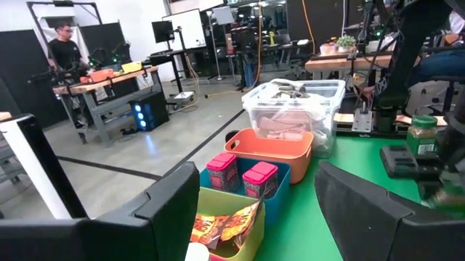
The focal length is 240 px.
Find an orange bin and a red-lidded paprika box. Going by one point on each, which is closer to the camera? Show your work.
Orange bin: at (281, 151), depth ≈ 65.0 cm
Red-lidded paprika box: at (221, 166), depth ≈ 50.9 cm
Compare the depths: 50.9 < 65.0
Answer: red-lidded paprika box
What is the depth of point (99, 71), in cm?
306.4
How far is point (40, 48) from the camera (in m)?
3.67
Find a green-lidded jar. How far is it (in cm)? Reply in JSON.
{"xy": [422, 133], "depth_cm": 49.9}
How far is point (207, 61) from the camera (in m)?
5.25
